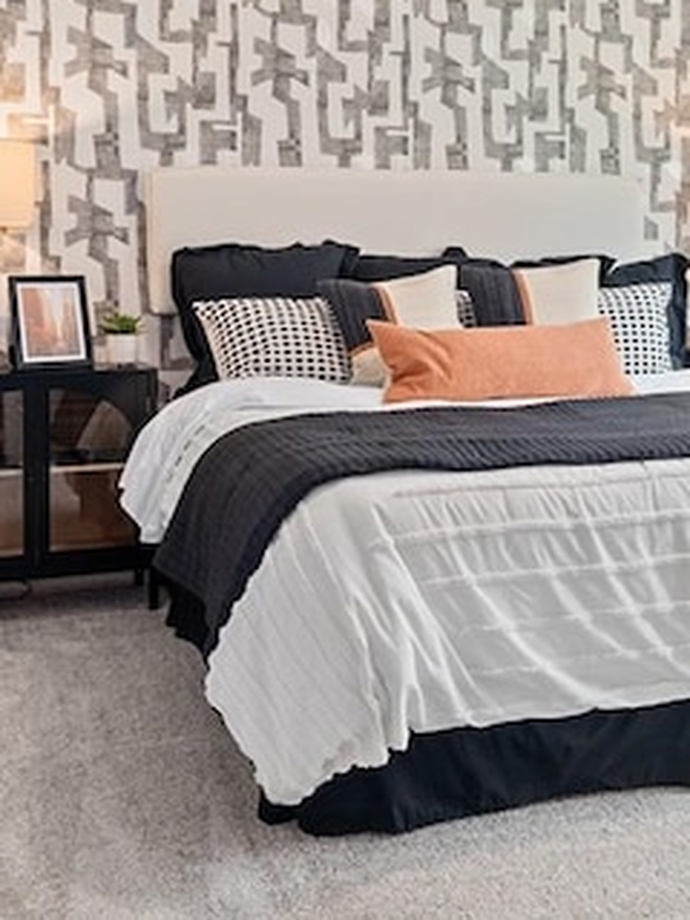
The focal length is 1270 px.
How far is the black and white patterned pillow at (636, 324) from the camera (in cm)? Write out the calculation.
Edge pixels: (635, 284), (635, 378)
True size ≈ 32.4 cm
Size in the image = 378 - 284 = 94 px
Distance = focal length * true size / size in the image = 1270 * 32.4 / 94 = 437.7 cm
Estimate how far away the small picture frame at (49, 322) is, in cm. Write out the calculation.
Edge pixels: (49, 276), (49, 367)
True size ≈ 30.7 cm
Size in the image = 367 - 276 = 91 px
Distance = focal length * true size / size in the image = 1270 * 30.7 / 91 = 428.5 cm
